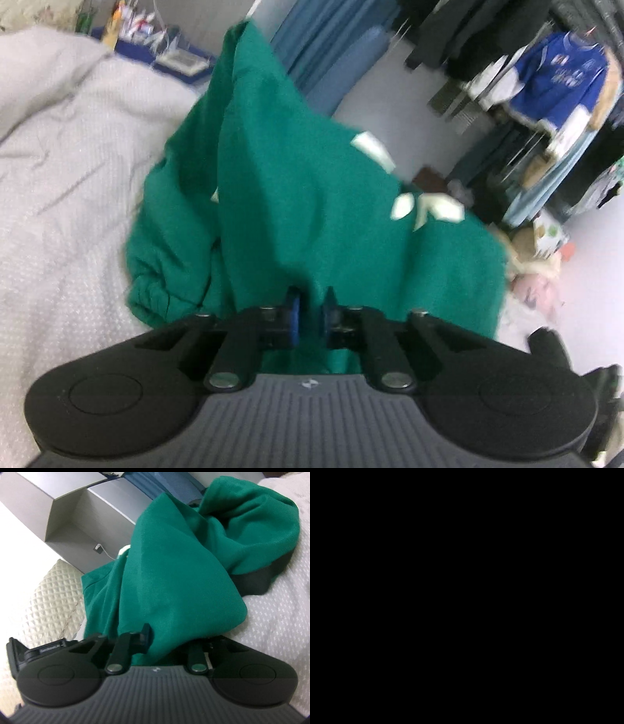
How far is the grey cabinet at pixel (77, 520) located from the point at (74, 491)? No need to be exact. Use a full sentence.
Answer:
The real-world distance between the grey cabinet at pixel (77, 520) and the point at (74, 491) is approximately 368 mm.
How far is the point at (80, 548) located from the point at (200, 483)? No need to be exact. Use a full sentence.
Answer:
The real-world distance between the point at (80, 548) and the point at (200, 483) is approximately 1599 mm.
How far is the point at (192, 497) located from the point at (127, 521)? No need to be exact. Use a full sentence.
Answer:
The real-world distance between the point at (192, 497) and the point at (127, 521) is approximately 607 mm.
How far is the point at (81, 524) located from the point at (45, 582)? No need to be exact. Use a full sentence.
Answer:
The real-world distance between the point at (81, 524) and the point at (45, 582) is approximately 674 mm.
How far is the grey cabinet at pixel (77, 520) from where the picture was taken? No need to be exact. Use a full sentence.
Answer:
The range from the camera to the grey cabinet at pixel (77, 520) is 1087 mm.
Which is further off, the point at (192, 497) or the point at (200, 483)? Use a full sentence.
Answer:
Between the point at (192, 497) and the point at (200, 483), the more distant from the lens is the point at (200, 483).
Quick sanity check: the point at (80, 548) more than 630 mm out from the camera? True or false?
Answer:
true
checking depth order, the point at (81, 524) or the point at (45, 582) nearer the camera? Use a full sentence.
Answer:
Looking at the point at (81, 524) and the point at (45, 582), the camera sits closer to the point at (45, 582).
